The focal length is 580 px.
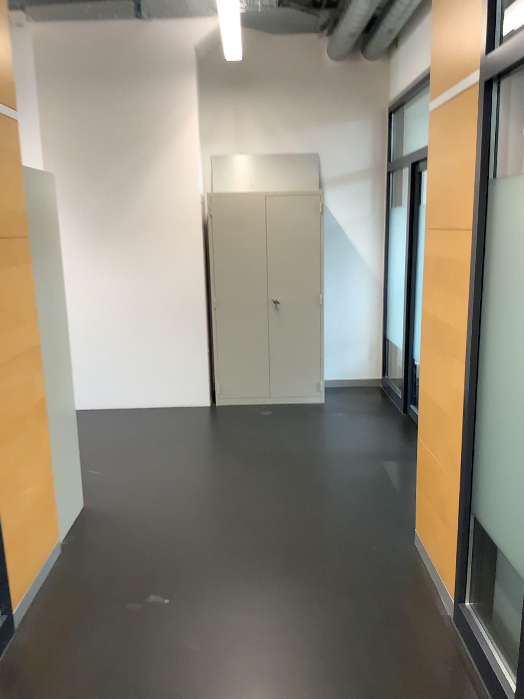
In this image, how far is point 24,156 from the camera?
256 centimetres

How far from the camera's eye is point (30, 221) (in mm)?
2688

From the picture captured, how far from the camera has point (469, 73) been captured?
2.18 m

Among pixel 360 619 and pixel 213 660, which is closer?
pixel 213 660

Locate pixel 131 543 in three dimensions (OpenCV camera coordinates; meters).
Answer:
(-0.67, 1.04, 2.99)

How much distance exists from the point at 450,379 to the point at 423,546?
2.73 ft

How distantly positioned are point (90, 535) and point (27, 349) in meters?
1.14

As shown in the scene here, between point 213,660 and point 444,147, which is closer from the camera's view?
point 213,660

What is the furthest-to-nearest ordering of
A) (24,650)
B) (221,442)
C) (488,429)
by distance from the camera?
(221,442)
(24,650)
(488,429)

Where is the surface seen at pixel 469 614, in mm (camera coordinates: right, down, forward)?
(850, 1111, 2373)

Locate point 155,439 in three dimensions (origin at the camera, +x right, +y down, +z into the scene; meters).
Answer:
(-0.81, 0.75, 4.48)

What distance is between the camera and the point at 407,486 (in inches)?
140

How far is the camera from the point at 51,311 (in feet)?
9.70

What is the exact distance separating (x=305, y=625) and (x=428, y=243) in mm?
1703

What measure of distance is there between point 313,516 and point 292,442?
1.15 metres

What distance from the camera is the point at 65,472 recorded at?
3.08 m

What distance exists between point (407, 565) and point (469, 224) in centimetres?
162

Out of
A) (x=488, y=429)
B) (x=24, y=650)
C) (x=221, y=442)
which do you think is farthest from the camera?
(x=221, y=442)

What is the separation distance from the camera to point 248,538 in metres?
3.03

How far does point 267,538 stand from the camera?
3027mm

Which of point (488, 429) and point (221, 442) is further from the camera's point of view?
point (221, 442)

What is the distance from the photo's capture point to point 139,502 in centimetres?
344

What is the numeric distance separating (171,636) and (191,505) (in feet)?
3.61
